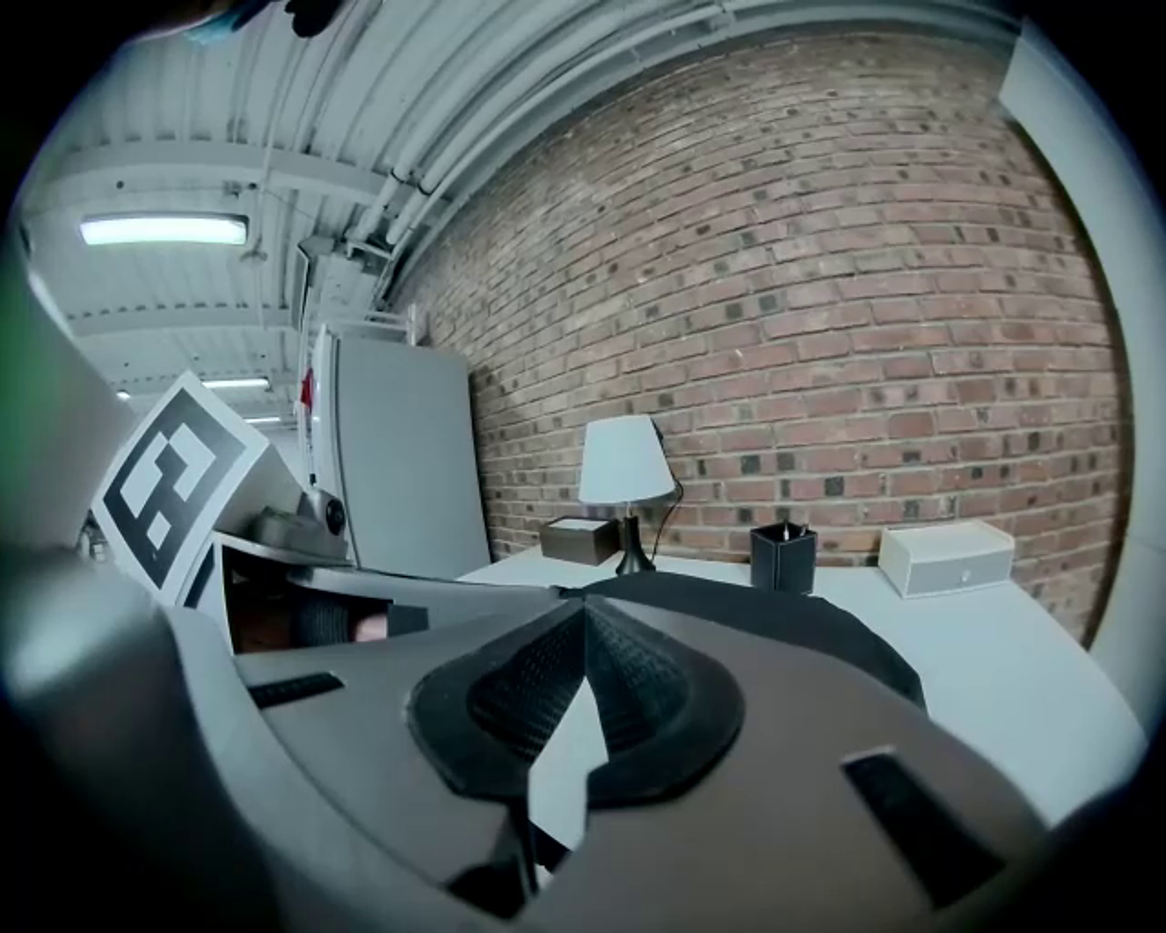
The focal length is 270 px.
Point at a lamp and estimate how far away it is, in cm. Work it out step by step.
Location: (625, 467)
Opposite edges: (580, 494), (664, 494)
Size in pixels = 664 - 580 = 84 px
Real size ≈ 17.5 cm
Depth = focal length × real size / size in pixels = 270 × 17.5 / 84 = 56.2 cm
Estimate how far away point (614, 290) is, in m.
0.717
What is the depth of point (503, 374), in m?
1.038
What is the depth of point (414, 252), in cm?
160.6
